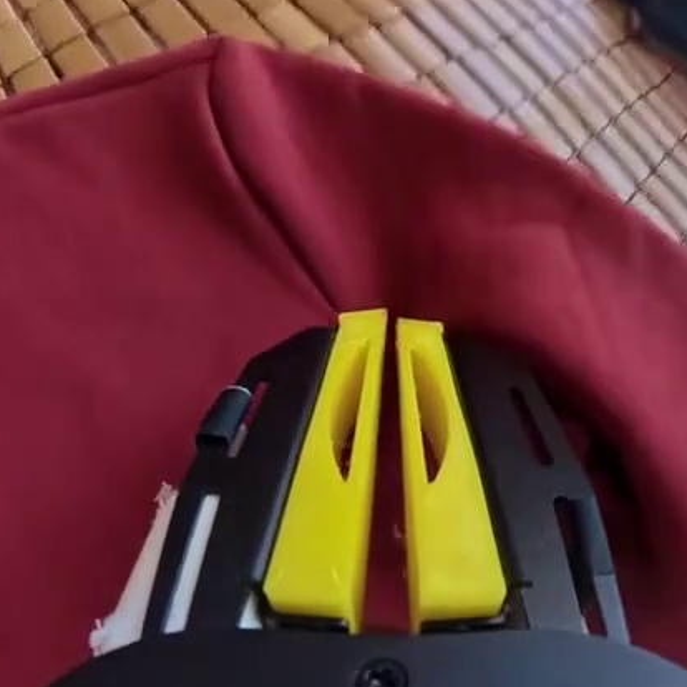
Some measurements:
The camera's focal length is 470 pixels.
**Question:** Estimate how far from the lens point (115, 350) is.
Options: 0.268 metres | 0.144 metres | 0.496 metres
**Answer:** 0.144 metres

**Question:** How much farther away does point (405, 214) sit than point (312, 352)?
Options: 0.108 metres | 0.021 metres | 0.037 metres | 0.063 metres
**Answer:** 0.063 metres

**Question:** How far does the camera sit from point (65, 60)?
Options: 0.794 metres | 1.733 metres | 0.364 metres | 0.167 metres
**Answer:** 0.167 metres

